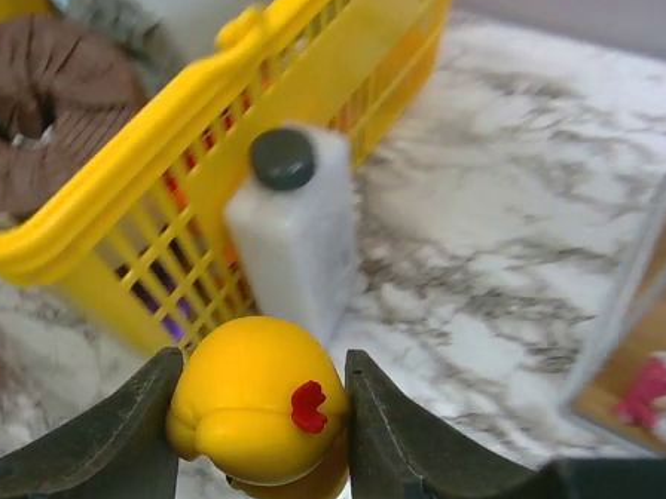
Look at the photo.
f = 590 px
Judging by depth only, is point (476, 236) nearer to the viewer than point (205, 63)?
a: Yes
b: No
b
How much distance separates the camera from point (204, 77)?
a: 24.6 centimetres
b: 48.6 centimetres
a
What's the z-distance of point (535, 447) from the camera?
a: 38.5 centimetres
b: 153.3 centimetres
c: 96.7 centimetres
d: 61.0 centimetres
a
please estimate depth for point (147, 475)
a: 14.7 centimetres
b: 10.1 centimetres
b
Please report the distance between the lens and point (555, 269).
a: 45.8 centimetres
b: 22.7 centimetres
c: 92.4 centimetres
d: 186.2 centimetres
a
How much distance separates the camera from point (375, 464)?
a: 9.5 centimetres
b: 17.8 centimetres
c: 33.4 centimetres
a
